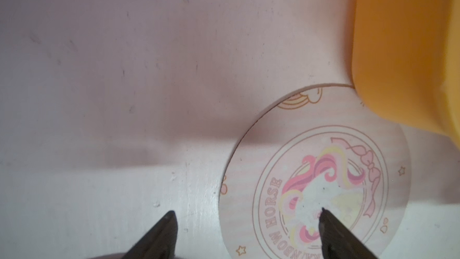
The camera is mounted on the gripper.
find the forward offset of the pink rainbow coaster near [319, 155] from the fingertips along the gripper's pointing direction Around 53 millimetres to go.
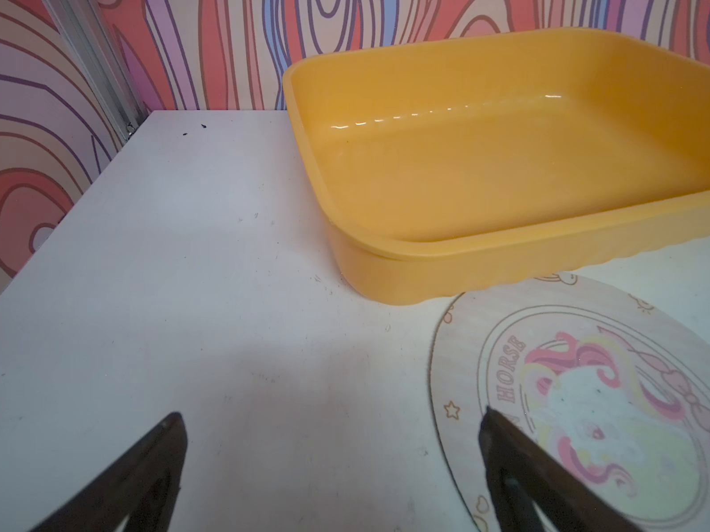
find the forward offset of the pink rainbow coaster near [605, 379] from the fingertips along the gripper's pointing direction Around 58 millimetres to go.
